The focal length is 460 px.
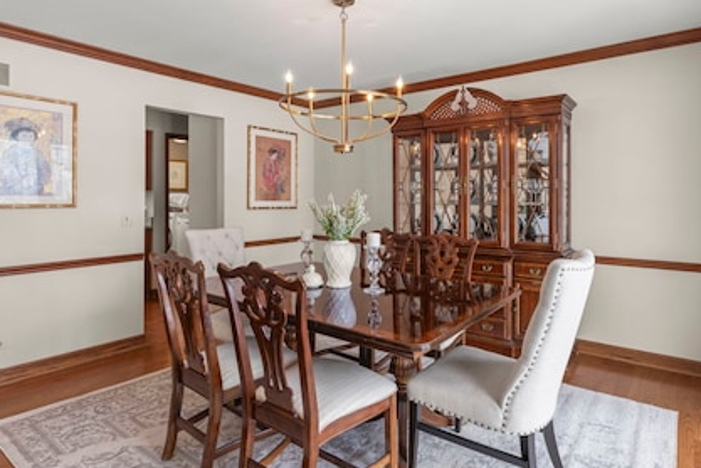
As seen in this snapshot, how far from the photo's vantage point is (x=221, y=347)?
2.54 meters

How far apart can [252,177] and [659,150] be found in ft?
12.0

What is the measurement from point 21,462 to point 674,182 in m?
4.26

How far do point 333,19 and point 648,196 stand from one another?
2.61 metres

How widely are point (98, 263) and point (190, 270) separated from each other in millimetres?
2216

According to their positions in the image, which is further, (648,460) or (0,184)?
(0,184)

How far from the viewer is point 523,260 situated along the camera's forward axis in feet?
11.7

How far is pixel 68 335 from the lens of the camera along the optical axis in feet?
12.2

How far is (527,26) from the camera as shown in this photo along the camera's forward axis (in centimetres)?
295

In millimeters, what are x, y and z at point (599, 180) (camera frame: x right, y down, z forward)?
(1983, -426, 3543)

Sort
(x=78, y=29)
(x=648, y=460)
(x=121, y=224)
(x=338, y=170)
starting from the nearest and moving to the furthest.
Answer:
1. (x=648, y=460)
2. (x=78, y=29)
3. (x=121, y=224)
4. (x=338, y=170)

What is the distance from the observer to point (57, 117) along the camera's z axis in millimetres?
3493

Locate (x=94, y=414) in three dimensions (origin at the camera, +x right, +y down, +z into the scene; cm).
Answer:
(-147, 104, 290)

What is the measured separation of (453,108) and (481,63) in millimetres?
463

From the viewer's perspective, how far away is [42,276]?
357 centimetres

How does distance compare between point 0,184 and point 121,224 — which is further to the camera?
point 121,224

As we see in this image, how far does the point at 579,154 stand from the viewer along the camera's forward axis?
11.9 feet

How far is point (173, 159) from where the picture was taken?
241 inches

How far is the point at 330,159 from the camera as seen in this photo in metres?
5.32

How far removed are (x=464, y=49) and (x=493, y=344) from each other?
7.74 ft

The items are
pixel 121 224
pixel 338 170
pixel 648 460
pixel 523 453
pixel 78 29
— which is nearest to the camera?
pixel 523 453

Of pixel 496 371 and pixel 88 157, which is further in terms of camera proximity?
pixel 88 157

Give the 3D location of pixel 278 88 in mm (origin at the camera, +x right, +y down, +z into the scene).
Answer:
(-738, -1529, 4800)
